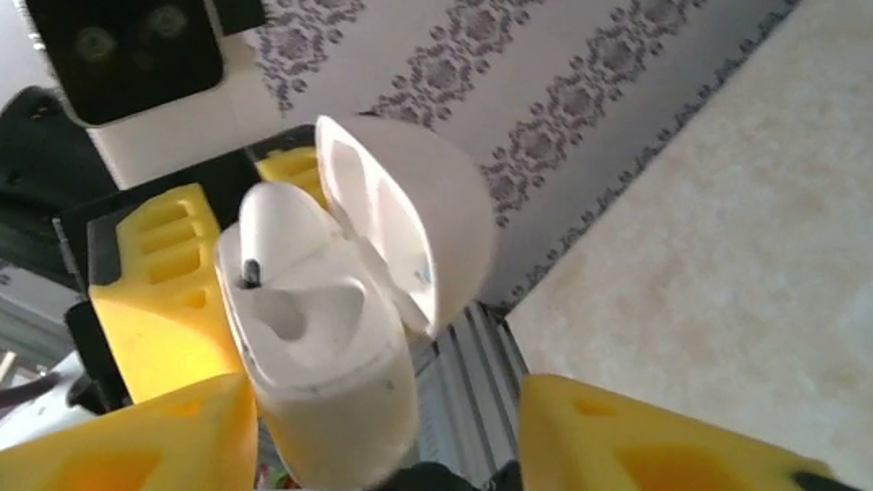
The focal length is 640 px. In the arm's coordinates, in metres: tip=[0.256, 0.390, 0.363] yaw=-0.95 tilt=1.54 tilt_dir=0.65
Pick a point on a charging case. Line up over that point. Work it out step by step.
Charging case: pixel (329, 369)
Where the gripper would land: (389, 406)
Offset right in the picture ≈ 0.009 m, ignoring height (the point only appears left of the landing spot because of the viewpoint)
Offset up in the picture ≈ -0.009 m, ignoring height (the point only appears above the landing spot because of the viewpoint)
Picture right, in the arm's axes = (cos(yaw), sin(yaw)) = (cos(-0.95), sin(-0.95)) = (0.582, -0.813)
Picture up, in the arm's axes = (-sin(yaw), cos(yaw)) = (0.813, 0.582)
Move = offset right × picture right + offset up × picture up = 0.009 × (0.582, -0.813) + (-0.009) × (0.813, 0.582) = (-0.002, -0.013) m
New position = tip + move = (0.256, 0.390) + (-0.002, -0.013) = (0.254, 0.377) m
Distance to move = √((-0.002)² + (-0.013)²) = 0.013 m
Lined up before the move (within 0.02 m)? 0.013 < 0.02, so yes
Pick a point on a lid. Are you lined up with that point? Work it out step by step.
Lid: pixel (410, 207)
Where the gripper would land: (389, 406)
Offset right in the picture ≈ 0.029 m
Offset up in the picture ≈ -0.001 m
Picture right, in the arm's axes = (cos(yaw), sin(yaw)) = (cos(-0.95), sin(-0.95)) = (0.582, -0.813)
Picture up, in the arm's axes = (-sin(yaw), cos(yaw)) = (0.813, 0.582)
Move = offset right × picture right + offset up × picture up = 0.029 × (0.582, -0.813) + (-0.001) × (0.813, 0.582) = (0.016, -0.024) m
New position = tip + move = (0.256, 0.390) + (0.016, -0.024) = (0.272, 0.366) m
Distance to move = √(0.016² + (-0.024)²) = 0.029 m
Lined up (within 0.02 m)? 0.029 ≥ 0.02, so no
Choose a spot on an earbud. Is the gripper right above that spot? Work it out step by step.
Earbud: pixel (275, 231)
Where the gripper would land: (389, 406)
Offset right in the picture ≈ 0.008 m, ignoring height (the point only appears left of the landing spot because of the viewpoint)
Offset up in the picture ≈ 0.010 m
Picture right, in the arm's axes = (cos(yaw), sin(yaw)) = (cos(-0.95), sin(-0.95)) = (0.582, -0.813)
Picture up, in the arm's axes = (-sin(yaw), cos(yaw)) = (0.813, 0.582)
Move = offset right × picture right + offset up × picture up = 0.008 × (0.582, -0.813) + 0.010 × (0.813, 0.582) = (0.013, -0.001) m
New position = tip + move = (0.256, 0.390) + (0.013, -0.001) = (0.269, 0.389) m
Distance to move = √(0.013² + (-0.001)²) = 0.013 m
Lined up (within 0.02 m)? 0.013 < 0.02, so yes
